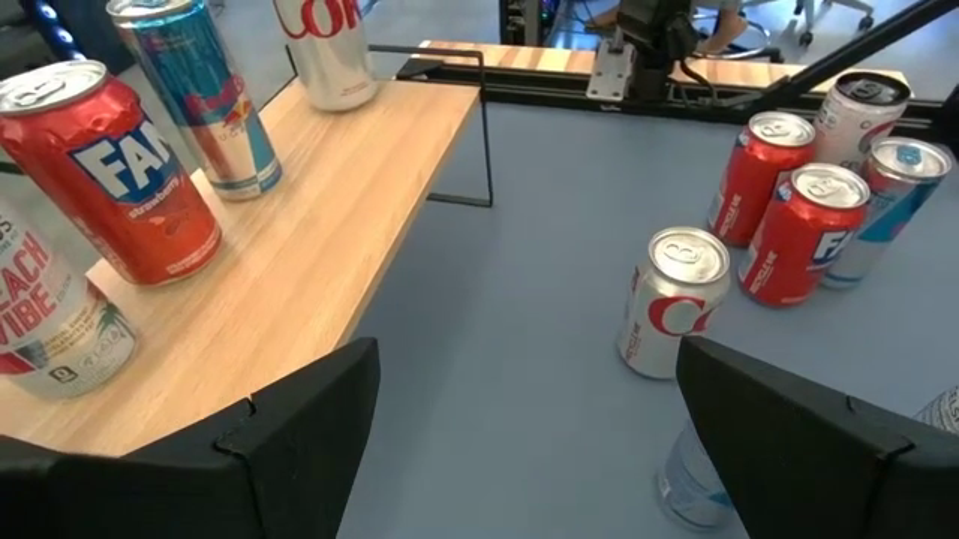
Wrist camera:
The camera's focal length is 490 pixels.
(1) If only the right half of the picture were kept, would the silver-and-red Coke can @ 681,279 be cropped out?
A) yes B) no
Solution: B)
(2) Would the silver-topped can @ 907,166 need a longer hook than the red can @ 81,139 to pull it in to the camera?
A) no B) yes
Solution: B)
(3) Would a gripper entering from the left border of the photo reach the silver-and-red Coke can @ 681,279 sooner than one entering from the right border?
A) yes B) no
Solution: B)
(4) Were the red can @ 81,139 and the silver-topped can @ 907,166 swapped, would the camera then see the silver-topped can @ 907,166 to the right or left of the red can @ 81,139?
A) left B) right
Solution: A)
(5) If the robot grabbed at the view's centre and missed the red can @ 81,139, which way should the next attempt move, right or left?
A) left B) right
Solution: A)
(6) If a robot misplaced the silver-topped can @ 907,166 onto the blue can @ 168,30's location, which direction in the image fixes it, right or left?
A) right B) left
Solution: A)
